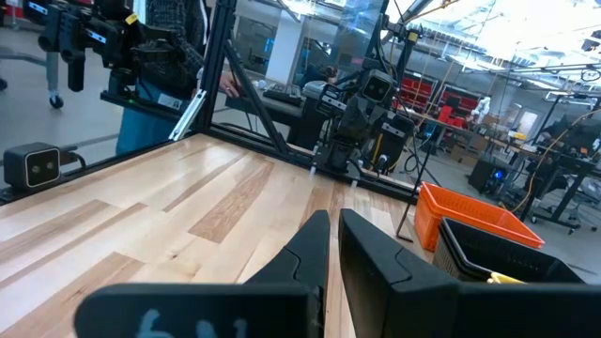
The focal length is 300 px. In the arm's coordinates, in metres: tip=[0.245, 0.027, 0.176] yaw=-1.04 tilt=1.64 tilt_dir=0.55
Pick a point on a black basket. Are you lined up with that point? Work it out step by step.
Black basket: pixel (483, 252)
Going straight down, the gripper lands: below the picture
Offset right in the picture ≈ 0.265 m
Offset up in the picture ≈ 0.250 m
Picture right, in the arm's axes = (cos(yaw), sin(yaw)) = (cos(-1.04), sin(-1.04)) = (0.506, -0.862)
Picture up, in the arm's axes = (-sin(yaw), cos(yaw)) = (0.862, 0.506)
Move = offset right × picture right + offset up × picture up = 0.265 × (0.506, -0.862) + 0.250 × (0.862, 0.506) = (0.350, -0.102) m
Goal = tip + move = (0.245, 0.027) + (0.350, -0.102) = (0.595, -0.075) m
Distance to move = √(0.350² + (-0.102)²) = 0.365 m
Lined up (within 0.02 m)? 0.365 ≥ 0.02, so no
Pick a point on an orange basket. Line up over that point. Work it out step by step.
Orange basket: pixel (439, 209)
Going straight down, the gripper lands: below the picture
Offset right in the picture ≈ 0.209 m
Offset up in the picture ≈ 0.293 m
Picture right, in the arm's axes = (cos(yaw), sin(yaw)) = (cos(-1.04), sin(-1.04)) = (0.506, -0.862)
Picture up, in the arm's axes = (-sin(yaw), cos(yaw)) = (0.862, 0.506)
Move = offset right × picture right + offset up × picture up = 0.209 × (0.506, -0.862) + 0.293 × (0.862, 0.506) = (0.358, -0.032) m
Goal = tip + move = (0.245, 0.027) + (0.358, -0.032) = (0.603, -0.005) m
Distance to move = √(0.358² + (-0.032)²) = 0.359 m
Already lined up (within 0.02 m)? 0.359 ≥ 0.02, so no
